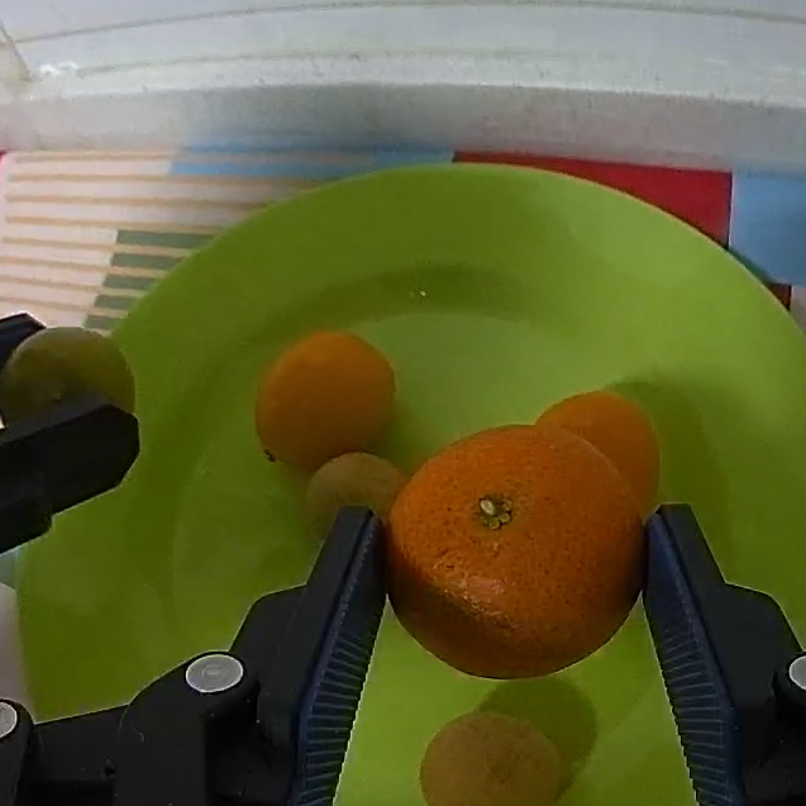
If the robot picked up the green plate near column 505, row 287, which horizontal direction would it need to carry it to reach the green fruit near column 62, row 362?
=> Left
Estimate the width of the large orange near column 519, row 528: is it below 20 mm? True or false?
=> False
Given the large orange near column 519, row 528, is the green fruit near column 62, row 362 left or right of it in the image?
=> Left
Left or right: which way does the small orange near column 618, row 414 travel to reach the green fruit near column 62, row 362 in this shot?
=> Left
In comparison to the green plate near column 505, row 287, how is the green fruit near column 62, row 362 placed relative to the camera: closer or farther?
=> Closer
